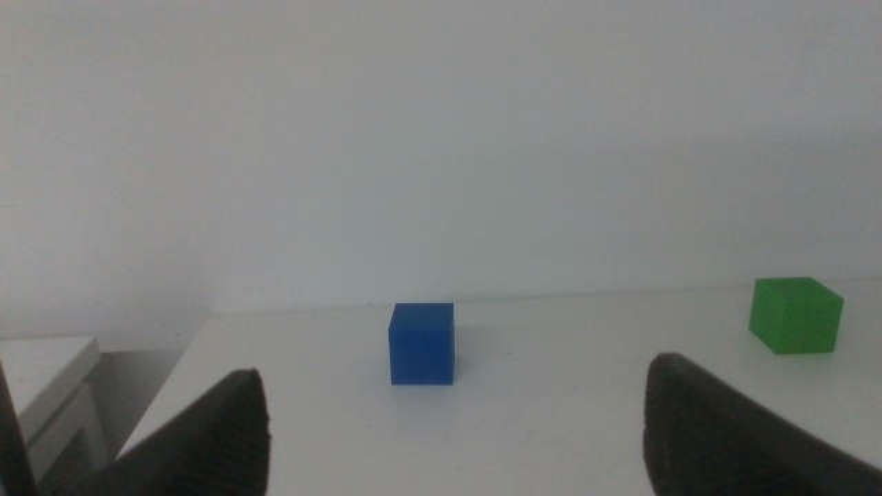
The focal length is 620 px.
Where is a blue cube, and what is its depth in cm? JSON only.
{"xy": [422, 343], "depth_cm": 50.2}
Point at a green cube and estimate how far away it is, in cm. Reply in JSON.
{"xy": [797, 316], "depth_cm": 52.8}
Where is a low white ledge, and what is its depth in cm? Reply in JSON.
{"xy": [40, 379], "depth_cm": 54.5}
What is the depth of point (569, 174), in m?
0.630
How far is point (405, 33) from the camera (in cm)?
57.9
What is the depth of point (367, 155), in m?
0.616
